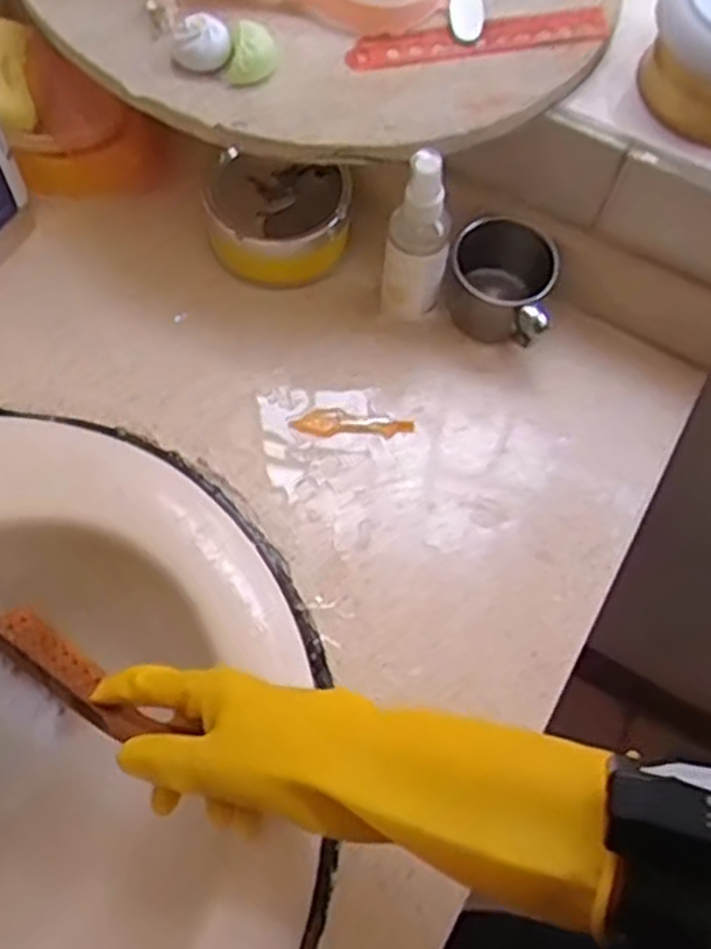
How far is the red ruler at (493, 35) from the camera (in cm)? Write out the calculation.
Endpoints: (344, 56), (609, 21)
Actual span ≈ 16.0 cm
Apparent span = √((609 − 344)² + (56 − 21)²) = 267 px
Focal length ≈ 900 px
Depth = focal length × actual span / apparent span = 900 × 16.0 / 267 = 53.9 cm
